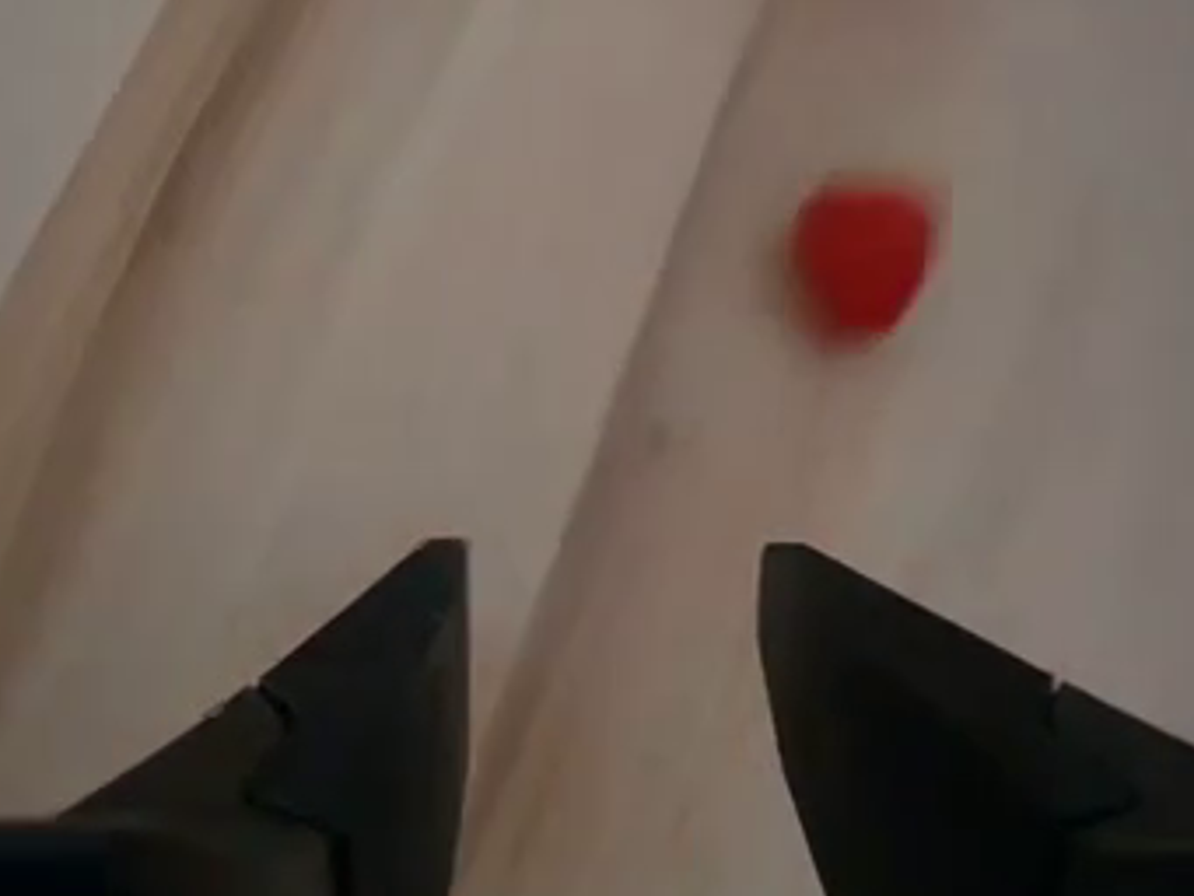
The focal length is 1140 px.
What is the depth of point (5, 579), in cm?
16.1
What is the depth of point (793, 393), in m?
0.193
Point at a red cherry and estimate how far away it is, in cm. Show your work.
Pixel: (866, 232)
Edge pixels: (850, 337), (872, 181)
Size in the image = sqrt((872 - 850)^2 + (337 - 181)^2) = 158 px
Actual size: about 2.6 cm
Depth = focal length * actual size / size in the image = 1140 * 2.6 / 158 = 18.8 cm
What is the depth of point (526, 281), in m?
0.187
